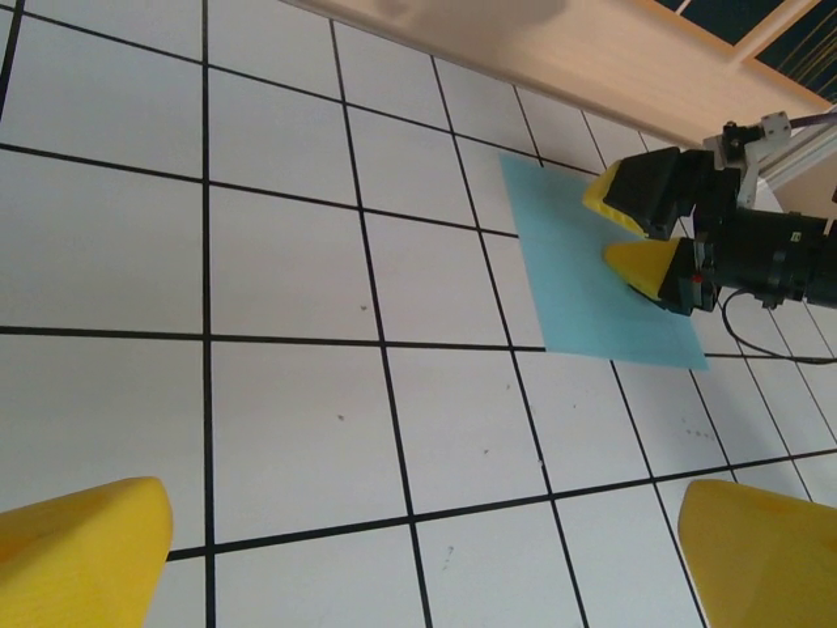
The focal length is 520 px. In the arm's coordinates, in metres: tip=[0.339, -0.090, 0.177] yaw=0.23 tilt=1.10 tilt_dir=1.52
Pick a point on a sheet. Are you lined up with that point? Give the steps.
Sheet: pixel (589, 309)
Spot straight below the gripper: (230, 583)
Gap right in the picture ~ 0.245 m
Gap up in the picture ~ 0.212 m
Picture right, in the arm's axes = (cos(yaw), sin(yaw)) = (cos(0.23), sin(0.23)) = (0.974, 0.228)
Picture up, in the arm's axes = (-sin(yaw), cos(yaw)) = (-0.228, 0.974)
Move = gap right * picture right + gap up * picture up = 0.245 * (0.974, 0.228) + 0.212 * (-0.228, 0.974) = (0.190, 0.262) m
Goal = tip + move = (0.339, -0.090) + (0.190, 0.262) = (0.529, 0.172) m
Distance to move = sqrt(0.190**2 + 0.262**2) = 0.324 m
Lined up (within 0.02 m)? 0.324 >= 0.02, so no
